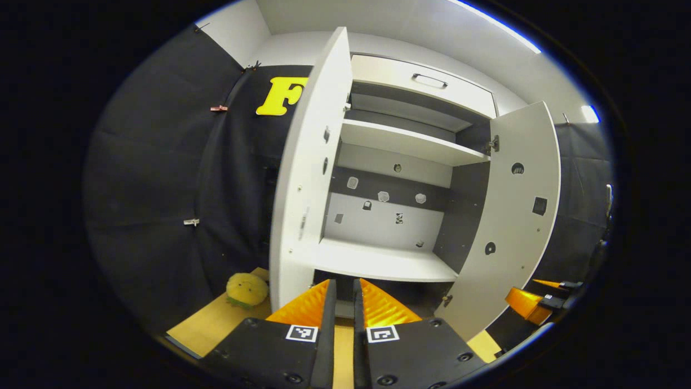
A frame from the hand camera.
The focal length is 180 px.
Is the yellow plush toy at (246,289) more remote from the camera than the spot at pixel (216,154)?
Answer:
No
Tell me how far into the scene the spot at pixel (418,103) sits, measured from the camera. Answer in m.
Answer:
0.444 meters
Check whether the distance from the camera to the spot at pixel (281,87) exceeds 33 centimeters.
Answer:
Yes
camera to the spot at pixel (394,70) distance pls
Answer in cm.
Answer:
33.8 centimeters
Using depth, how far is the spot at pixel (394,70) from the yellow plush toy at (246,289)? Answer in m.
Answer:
0.967 meters
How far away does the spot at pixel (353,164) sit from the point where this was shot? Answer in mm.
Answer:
645 millimeters
